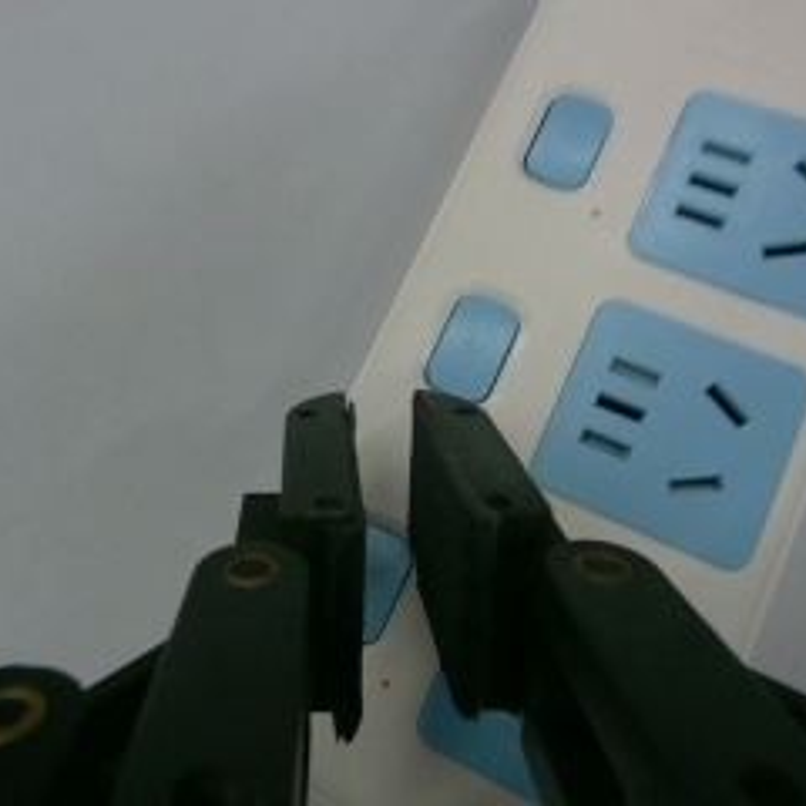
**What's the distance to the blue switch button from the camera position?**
123 mm

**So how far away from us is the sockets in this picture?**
114 mm

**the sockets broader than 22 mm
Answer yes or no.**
Yes

